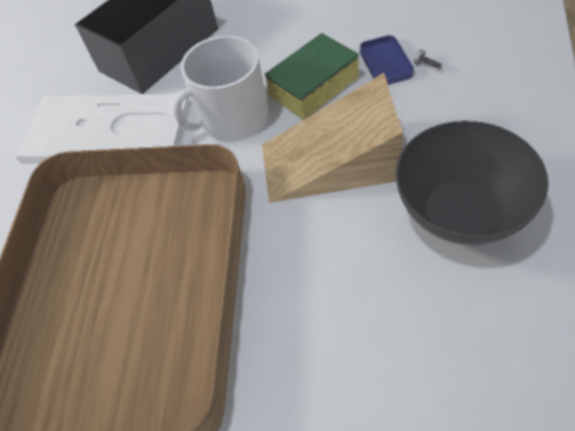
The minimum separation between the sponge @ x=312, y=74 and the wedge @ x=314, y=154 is 1.1 inches.
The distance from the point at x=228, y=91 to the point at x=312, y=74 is 4.6 inches.
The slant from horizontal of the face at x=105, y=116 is 1 deg.
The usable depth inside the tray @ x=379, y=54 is 0.4 inches.
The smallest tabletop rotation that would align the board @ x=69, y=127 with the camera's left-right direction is 6 deg.
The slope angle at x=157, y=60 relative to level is 90 deg.
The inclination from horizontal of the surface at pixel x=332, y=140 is 28 deg.
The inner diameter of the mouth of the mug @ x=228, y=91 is 3.2 inches.
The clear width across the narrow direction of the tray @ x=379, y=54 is 1.8 inches.
